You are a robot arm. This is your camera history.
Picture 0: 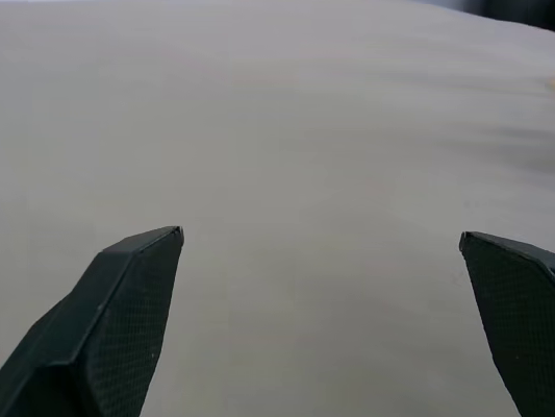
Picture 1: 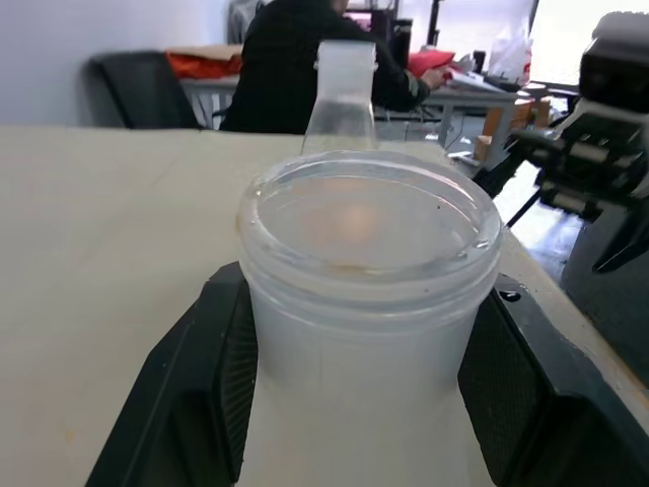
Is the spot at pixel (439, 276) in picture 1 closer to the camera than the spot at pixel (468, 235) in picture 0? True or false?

true

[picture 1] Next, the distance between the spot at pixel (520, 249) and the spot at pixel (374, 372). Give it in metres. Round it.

0.34 meters

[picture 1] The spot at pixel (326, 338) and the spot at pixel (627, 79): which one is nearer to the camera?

the spot at pixel (326, 338)

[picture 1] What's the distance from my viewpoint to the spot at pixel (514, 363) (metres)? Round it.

0.06 meters

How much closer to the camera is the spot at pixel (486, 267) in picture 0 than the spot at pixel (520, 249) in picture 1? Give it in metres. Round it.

0.28 meters

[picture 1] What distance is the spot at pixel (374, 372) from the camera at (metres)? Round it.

0.07 meters

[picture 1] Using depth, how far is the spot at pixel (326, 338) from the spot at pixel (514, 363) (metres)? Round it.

0.03 meters

